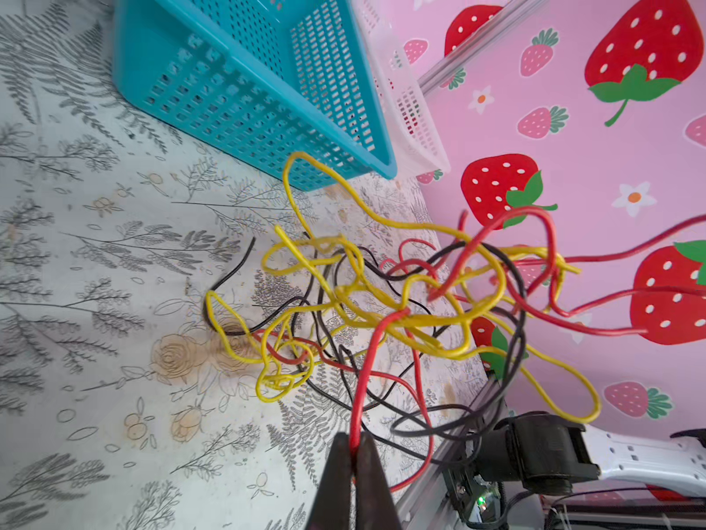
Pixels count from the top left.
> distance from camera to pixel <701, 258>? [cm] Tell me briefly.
It's roughly 52.7 centimeters from the lens.
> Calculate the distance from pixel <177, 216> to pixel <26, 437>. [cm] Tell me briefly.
I get 14.2 centimeters.
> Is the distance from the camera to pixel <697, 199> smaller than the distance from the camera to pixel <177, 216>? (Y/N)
N
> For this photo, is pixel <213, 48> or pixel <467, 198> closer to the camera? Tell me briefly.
Looks like pixel <213, 48>.
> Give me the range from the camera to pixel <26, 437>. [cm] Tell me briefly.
12.8 centimeters.
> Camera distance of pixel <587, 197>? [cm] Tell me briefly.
It's about 62.6 centimeters away.
